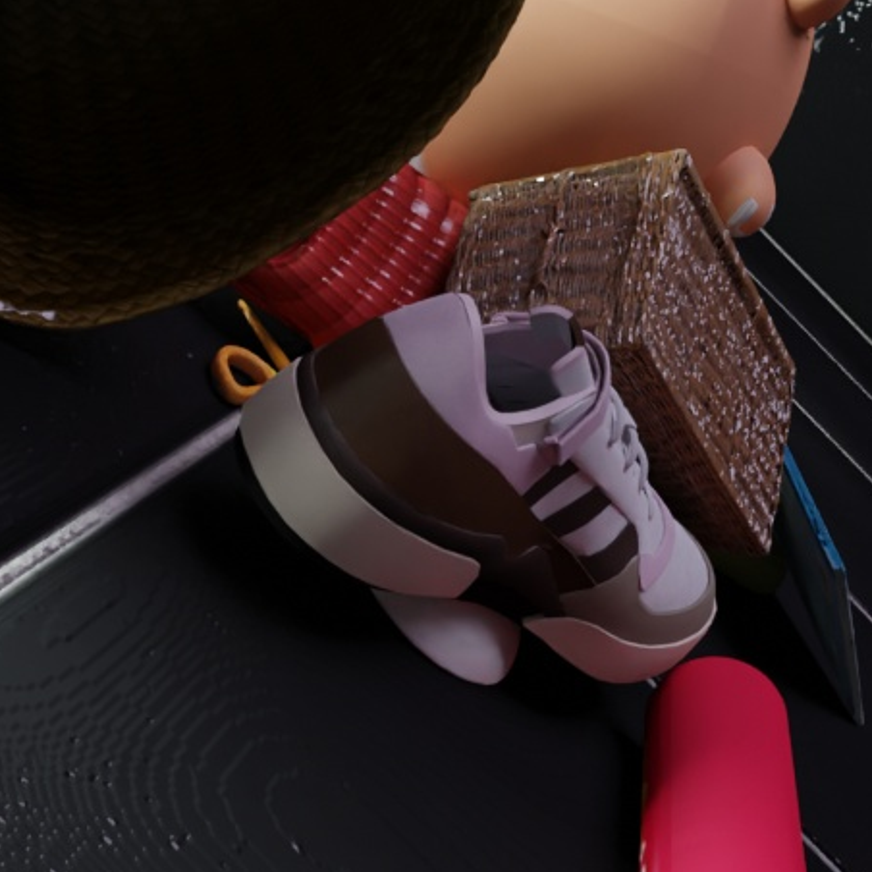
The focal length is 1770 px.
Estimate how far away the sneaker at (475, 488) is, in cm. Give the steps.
Opposite edges: (420, 299), (611, 682)
Real size parallel to the image plane ≈ 17.9 cm
Apparent size = √((611 − 420)² + (682 − 299)²) = 428 px
Depth = focal length × real size / apparent size = 1770 × 17.9 / 428 = 74.0 cm
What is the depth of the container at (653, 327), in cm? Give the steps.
Opposite edges: (471, 194), (778, 503)
Real size parallel to the image plane ≈ 21.2 cm
Apparent size = √((778 − 471)² + (503 − 194)²) = 436 px
Depth = focal length × real size / apparent size = 1770 × 21.2 / 436 = 86.1 cm
